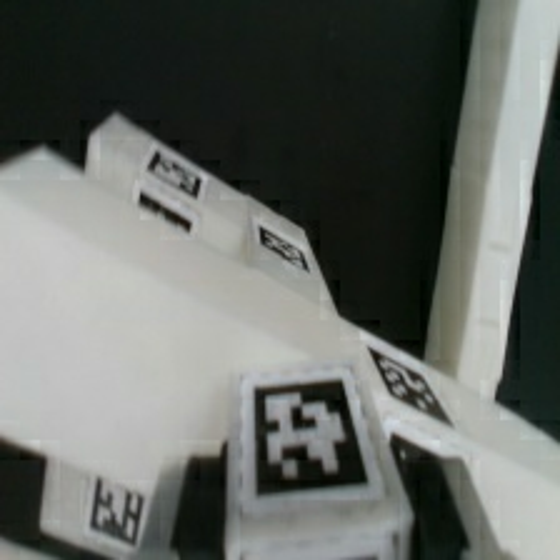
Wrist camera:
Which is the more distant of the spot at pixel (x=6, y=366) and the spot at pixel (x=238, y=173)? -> The spot at pixel (x=238, y=173).
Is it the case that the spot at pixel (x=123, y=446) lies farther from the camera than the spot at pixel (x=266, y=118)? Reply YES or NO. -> NO
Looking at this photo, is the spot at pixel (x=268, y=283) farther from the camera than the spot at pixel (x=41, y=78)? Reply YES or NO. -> NO
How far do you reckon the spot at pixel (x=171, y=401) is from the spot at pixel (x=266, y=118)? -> About 10.9 centimetres apart.
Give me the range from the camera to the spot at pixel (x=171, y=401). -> Around 9.1 centimetres.
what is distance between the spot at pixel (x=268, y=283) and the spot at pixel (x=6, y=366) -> approx 6.3 centimetres
